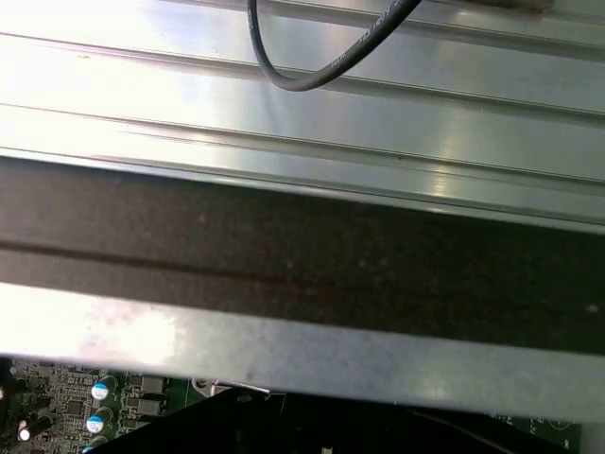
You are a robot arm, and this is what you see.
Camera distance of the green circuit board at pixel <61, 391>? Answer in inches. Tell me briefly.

Depth: 7.2 inches.

